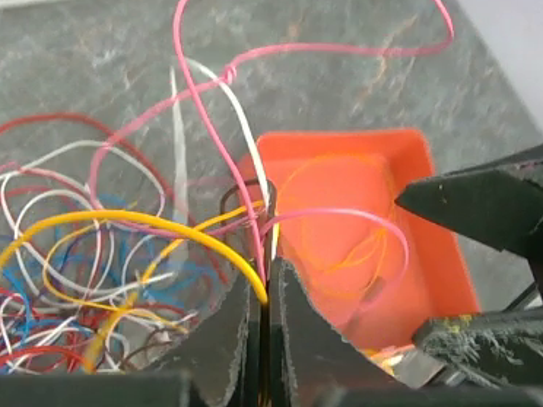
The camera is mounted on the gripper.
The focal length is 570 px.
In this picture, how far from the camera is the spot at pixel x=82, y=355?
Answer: 411 mm.
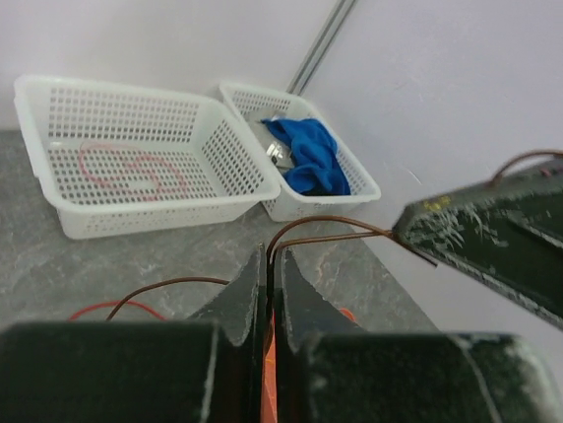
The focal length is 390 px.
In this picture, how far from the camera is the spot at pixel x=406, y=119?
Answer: 787 mm.
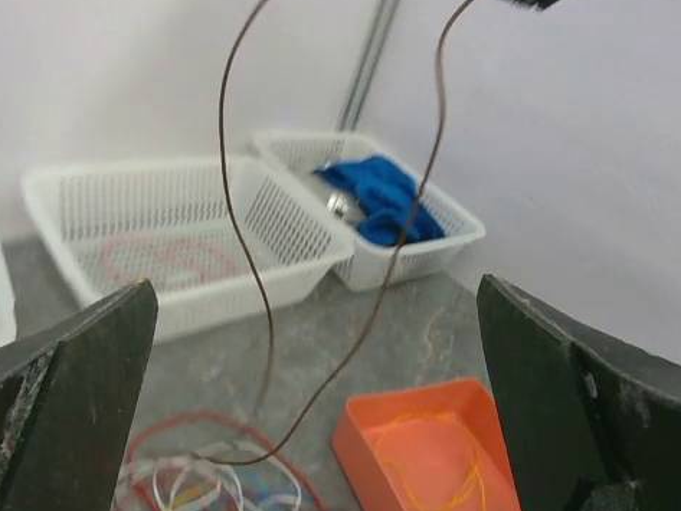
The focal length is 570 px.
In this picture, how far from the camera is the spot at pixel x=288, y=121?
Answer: 968 mm.
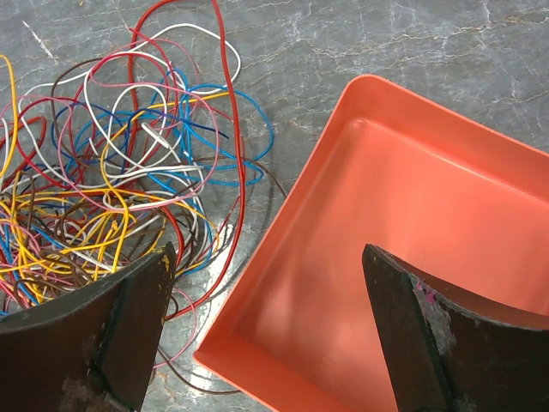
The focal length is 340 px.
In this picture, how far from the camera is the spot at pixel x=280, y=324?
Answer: 246 mm.
